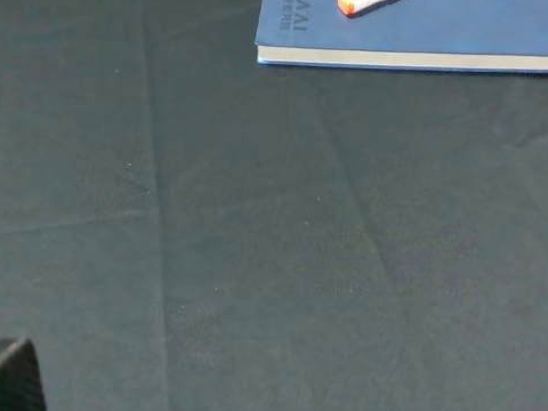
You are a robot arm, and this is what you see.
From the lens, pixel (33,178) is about 16.8 in away.
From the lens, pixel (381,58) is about 17.3 in away.
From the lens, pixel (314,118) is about 17.0 in away.
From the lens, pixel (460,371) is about 12.7 in away.
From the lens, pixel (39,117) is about 18.1 in away.
